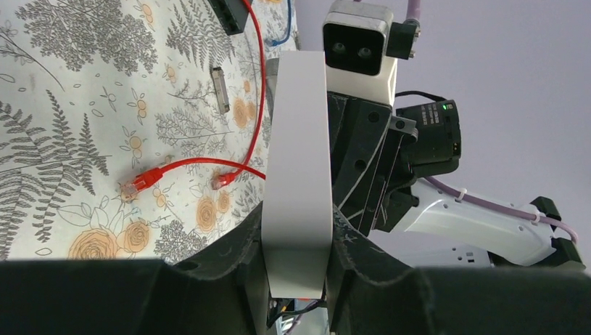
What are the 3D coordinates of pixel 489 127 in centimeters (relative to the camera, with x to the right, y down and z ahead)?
(45.9, -9.5, 72.5)

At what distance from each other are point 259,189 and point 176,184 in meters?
0.20

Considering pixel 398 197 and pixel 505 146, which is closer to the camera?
pixel 398 197

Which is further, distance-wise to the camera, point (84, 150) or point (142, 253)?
point (142, 253)

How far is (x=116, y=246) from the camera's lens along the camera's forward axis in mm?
251

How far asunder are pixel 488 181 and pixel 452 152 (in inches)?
22.37

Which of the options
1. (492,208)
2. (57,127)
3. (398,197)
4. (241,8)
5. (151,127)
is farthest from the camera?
(241,8)

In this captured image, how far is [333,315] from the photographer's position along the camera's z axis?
0.09 m

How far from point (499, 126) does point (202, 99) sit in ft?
2.24

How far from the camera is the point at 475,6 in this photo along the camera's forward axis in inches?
27.89

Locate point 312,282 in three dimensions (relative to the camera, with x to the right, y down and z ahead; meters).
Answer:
(0.007, 0.044, 0.119)

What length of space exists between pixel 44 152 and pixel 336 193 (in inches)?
7.60

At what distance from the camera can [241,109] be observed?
1.569 ft

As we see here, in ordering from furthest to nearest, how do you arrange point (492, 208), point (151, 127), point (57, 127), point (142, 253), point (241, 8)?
1. point (241, 8)
2. point (492, 208)
3. point (151, 127)
4. point (142, 253)
5. point (57, 127)

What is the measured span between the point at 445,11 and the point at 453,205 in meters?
0.59

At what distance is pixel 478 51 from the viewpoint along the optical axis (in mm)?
716

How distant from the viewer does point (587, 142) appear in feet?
2.19

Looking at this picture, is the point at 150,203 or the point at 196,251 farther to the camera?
the point at 196,251

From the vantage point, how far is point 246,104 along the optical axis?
494mm

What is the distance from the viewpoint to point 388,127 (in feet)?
0.73

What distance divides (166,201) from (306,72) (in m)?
0.23

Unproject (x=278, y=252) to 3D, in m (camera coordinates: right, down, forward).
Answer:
(-0.005, 0.028, 0.104)

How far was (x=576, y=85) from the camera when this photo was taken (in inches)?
26.11
